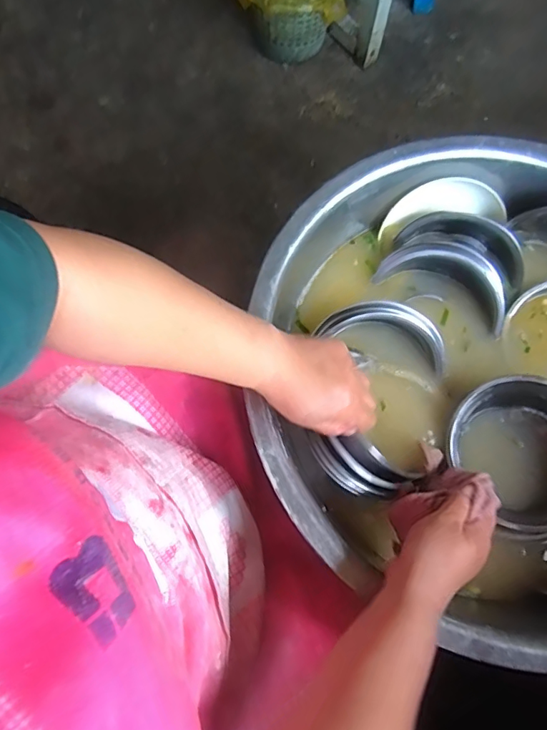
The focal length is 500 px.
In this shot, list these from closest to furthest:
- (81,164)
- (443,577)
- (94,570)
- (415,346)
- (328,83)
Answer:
(94,570) < (443,577) < (415,346) < (81,164) < (328,83)

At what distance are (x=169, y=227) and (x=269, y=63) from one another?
1.954 ft

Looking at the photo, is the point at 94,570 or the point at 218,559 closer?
the point at 94,570

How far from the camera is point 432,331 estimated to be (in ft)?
1.942

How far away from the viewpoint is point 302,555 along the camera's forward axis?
567 mm

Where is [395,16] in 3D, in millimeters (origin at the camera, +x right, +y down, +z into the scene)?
(393, -1121, 1534)

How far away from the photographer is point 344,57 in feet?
4.805

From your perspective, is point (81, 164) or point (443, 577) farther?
point (81, 164)

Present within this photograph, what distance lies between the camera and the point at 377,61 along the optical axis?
1473mm

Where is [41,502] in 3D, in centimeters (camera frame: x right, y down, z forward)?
(-11.4, 6.7, 25.0)

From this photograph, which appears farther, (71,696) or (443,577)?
(443,577)

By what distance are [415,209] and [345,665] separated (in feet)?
1.716

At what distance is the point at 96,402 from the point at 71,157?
1.042 m

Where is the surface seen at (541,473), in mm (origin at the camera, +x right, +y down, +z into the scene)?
(292, 116, 550)

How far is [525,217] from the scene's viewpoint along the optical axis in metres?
0.640

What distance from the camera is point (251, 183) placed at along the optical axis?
1406 mm

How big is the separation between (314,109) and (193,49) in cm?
45.2

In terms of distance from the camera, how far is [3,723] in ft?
0.619

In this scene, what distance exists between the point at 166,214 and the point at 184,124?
0.269 metres

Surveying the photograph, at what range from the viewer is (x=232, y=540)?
0.539 metres

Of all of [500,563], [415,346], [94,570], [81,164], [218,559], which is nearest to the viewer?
[94,570]

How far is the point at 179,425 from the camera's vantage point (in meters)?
0.592

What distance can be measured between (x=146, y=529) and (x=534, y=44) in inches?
72.52
